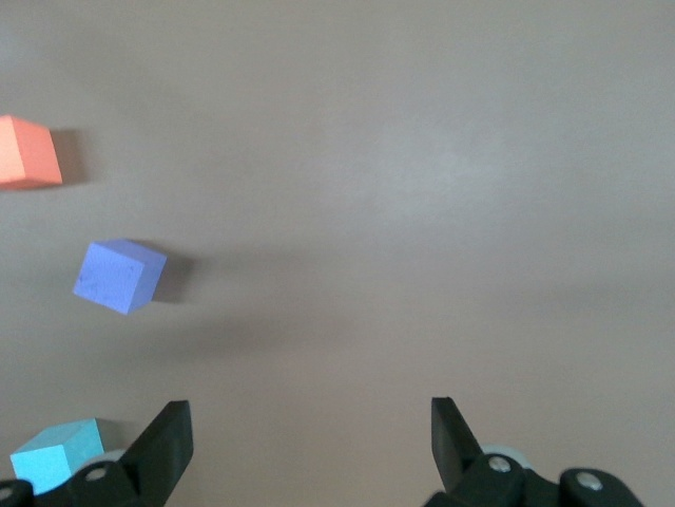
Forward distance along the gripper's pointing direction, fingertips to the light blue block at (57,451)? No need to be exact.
about 0.25 meters
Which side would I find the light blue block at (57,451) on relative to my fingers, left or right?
left
